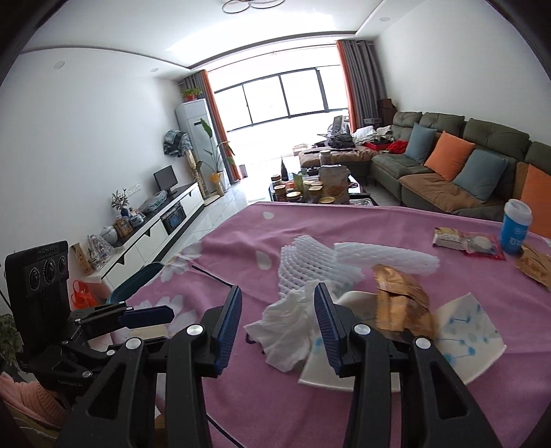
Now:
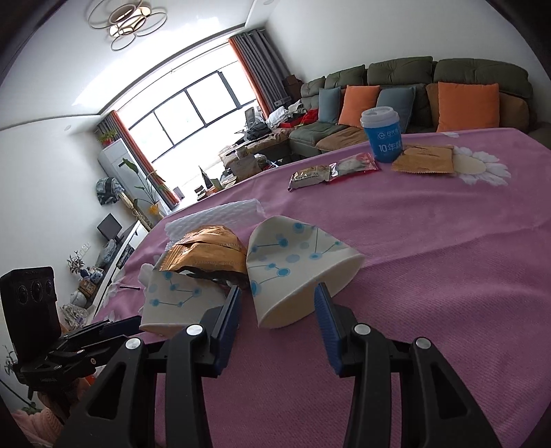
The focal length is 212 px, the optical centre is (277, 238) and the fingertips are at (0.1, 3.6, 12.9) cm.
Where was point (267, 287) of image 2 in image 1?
[459, 363]
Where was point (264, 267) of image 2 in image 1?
[458, 343]
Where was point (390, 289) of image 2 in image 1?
[508, 374]
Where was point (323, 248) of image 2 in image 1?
[488, 333]
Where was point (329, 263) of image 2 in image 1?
[496, 350]
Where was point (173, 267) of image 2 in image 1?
[395, 327]
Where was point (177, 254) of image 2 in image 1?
[388, 305]
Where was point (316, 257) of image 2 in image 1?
[486, 341]
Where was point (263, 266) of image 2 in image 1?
[457, 340]
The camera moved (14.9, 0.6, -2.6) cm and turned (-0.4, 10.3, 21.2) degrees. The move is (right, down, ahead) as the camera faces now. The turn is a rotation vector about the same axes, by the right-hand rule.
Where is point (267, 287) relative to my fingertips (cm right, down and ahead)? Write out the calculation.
Same point in image 1: (459, 363)
Lens distortion: too large to triangulate
Estimated depth: about 13.9 cm
Right of the camera = (x - centre x) * depth / focal length = (267 - 277) * 13.9 / 212 = -0.7 cm
Down from the camera = (y - centre y) * depth / focal length = (287 - 238) * 13.9 / 212 = 3.2 cm
Offset = (right, down, depth) - fingertips = (-0.7, 3.2, 13.9) - (0.1, 3.6, 12.9) = (-0.8, -0.4, 1.0) cm
Is that point where the fingertips would close? maybe
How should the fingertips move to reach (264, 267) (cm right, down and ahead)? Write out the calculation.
Same point in image 1: (458, 343)
Lens distortion: too large to triangulate
Estimated depth: about 15.3 cm
Right of the camera = (x - centre x) * depth / focal length = (264 - 277) * 15.3 / 212 = -0.9 cm
Down from the camera = (y - centre y) * depth / focal length = (267 - 238) * 15.3 / 212 = 2.1 cm
Offset = (right, down, depth) - fingertips = (-0.9, 2.1, 15.3) - (0.1, 3.6, 12.9) = (-1.0, -1.5, 2.4) cm
Is that point where the fingertips would close? no
